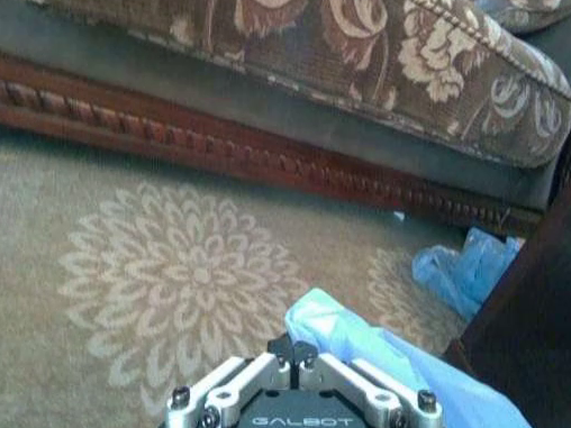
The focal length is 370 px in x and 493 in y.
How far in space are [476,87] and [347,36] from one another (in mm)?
336

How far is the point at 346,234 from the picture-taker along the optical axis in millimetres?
938

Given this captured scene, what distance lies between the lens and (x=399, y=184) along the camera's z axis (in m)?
0.918

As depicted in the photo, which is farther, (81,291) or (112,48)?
(112,48)

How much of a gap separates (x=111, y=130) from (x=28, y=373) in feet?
1.053

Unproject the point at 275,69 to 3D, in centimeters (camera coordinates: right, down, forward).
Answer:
(-1.6, -17.8, 60.4)

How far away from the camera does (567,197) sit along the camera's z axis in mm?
576

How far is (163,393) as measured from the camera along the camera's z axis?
0.468 metres

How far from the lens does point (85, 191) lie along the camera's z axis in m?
0.651

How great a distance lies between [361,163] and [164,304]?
1.664 ft

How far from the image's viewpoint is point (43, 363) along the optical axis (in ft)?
1.412

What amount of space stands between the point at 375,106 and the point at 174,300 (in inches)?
17.61

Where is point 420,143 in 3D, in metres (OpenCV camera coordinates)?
(0.314, -0.123, 0.861)

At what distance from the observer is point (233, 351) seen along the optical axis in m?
0.557

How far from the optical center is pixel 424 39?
69.4 cm

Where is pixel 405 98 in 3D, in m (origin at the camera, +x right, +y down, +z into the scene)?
(0.229, -0.167, 0.714)

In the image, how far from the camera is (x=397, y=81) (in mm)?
696

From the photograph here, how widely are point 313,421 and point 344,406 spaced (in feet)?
0.055

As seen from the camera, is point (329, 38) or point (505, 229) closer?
point (329, 38)

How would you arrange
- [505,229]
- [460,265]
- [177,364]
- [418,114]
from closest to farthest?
[177,364]
[418,114]
[460,265]
[505,229]

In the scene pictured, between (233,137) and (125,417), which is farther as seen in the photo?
(233,137)

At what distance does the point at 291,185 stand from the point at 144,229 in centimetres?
31.2

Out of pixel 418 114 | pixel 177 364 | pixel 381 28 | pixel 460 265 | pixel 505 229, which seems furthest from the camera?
pixel 505 229
